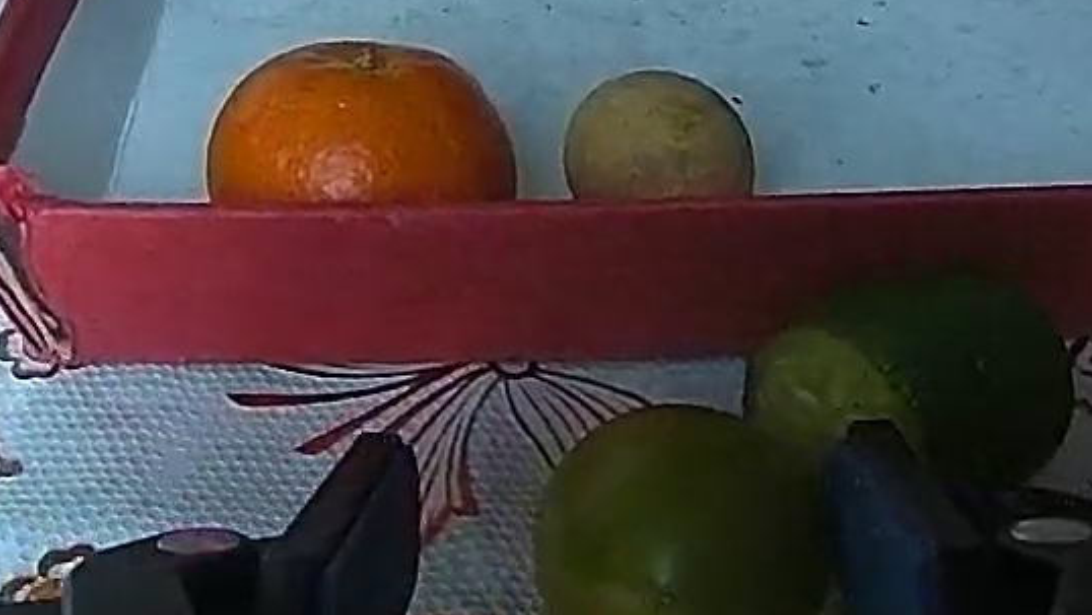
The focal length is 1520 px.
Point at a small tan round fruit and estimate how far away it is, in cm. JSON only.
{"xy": [650, 132], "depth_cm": 22.1}
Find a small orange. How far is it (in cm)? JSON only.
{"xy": [323, 122], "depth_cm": 20.1}
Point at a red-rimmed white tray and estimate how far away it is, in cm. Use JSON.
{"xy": [1034, 5], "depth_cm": 31.0}
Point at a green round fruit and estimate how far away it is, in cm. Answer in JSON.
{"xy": [672, 534], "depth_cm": 14.4}
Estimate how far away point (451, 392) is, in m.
0.207
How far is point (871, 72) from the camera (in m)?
0.286
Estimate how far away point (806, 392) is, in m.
0.181
